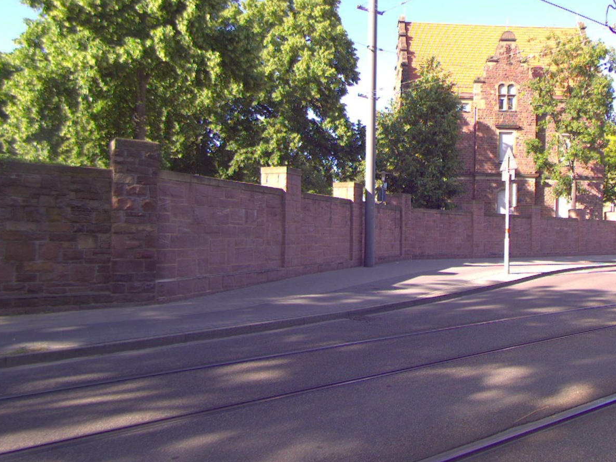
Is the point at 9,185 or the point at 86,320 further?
the point at 9,185

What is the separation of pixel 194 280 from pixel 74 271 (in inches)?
81.4

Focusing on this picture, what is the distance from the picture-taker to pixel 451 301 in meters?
10.2

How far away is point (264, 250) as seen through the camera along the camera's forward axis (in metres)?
12.5

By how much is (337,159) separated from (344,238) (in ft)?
60.7

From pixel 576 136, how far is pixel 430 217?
2047 centimetres

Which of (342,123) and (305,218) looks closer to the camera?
(305,218)

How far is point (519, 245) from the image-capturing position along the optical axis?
84.7ft

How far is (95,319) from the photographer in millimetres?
7944

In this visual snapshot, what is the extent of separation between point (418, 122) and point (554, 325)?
68.2 feet

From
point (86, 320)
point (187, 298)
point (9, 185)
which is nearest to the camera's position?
point (86, 320)

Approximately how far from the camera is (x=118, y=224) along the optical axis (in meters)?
9.24

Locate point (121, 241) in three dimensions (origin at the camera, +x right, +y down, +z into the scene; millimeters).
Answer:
(-3155, 168, 9305)

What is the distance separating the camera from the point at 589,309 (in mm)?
9226

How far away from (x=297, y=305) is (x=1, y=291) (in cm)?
458

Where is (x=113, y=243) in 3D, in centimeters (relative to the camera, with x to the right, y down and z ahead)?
(-326, 20, 924)

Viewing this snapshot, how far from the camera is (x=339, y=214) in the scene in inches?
632

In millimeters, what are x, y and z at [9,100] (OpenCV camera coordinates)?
(-9143, -3897, 17263)

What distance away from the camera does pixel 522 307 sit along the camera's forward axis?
957cm

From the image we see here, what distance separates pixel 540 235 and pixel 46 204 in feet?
80.9

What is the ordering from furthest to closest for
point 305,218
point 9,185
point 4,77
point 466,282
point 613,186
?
1. point 613,186
2. point 4,77
3. point 305,218
4. point 466,282
5. point 9,185

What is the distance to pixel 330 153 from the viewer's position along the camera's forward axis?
125 ft

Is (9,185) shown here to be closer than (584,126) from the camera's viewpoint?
Yes
